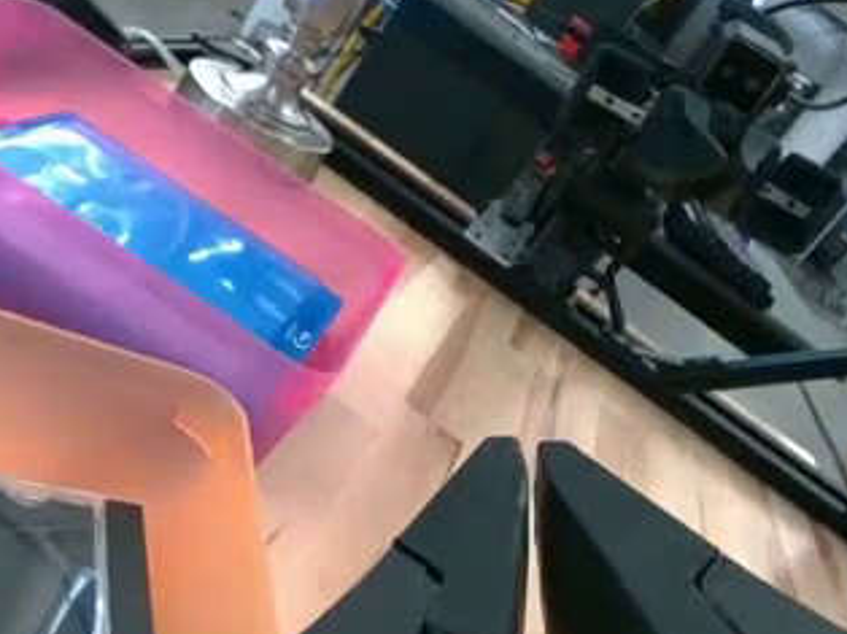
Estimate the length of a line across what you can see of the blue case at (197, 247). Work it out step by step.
Actual span ≈ 17.1 cm
Opposite edges: (13, 124), (325, 332)
Span in pixels = √((325 - 13)² + (332 - 124)²) = 375 px
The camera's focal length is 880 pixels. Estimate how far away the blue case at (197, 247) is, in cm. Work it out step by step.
Depth = focal length · actual span / span in pixels = 880 · 17.1 / 375 = 40.1 cm
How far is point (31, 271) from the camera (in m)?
0.316
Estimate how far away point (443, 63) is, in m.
1.089
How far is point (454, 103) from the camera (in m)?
1.104
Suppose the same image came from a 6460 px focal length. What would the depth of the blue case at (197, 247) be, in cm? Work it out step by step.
Depth = focal length · actual span / span in pixels = 6460 · 17.1 / 375 = 294.6 cm
